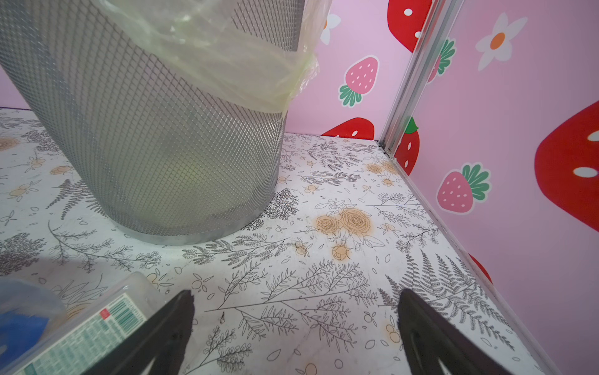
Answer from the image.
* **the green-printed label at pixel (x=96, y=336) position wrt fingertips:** Left: 5.9 in; down: 3.0 in; forward: 1.1 in
